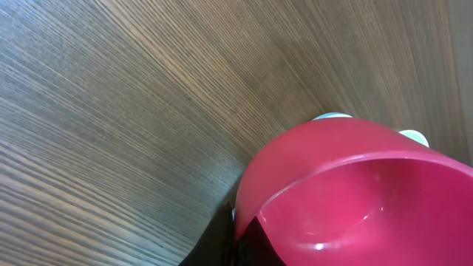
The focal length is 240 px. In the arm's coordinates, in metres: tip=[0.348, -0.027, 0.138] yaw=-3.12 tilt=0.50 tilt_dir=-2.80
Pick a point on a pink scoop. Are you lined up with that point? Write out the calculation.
Pink scoop: pixel (357, 196)
Spot straight below the gripper: (161, 126)
Offset right in the picture ≈ 0.066 m
Offset up in the picture ≈ -0.005 m
Picture right, in the arm's axes = (cos(yaw), sin(yaw)) = (cos(-3.12), sin(-3.12)) = (-1.000, -0.022)
Picture up, in the arm's axes = (-sin(yaw), cos(yaw)) = (0.022, -1.000)
Move = offset right * picture right + offset up * picture up = 0.066 * (-1.000, -0.022) + (-0.005) * (0.022, -1.000) = (-0.066, 0.004) m
Target = tip + move = (0.348, -0.027) + (-0.066, 0.004) = (0.282, -0.023) m
Length of the move = sqrt((-0.066)^2 + 0.004^2) = 0.066 m
Lined up (within 0.02 m)? 0.066 >= 0.02, so no
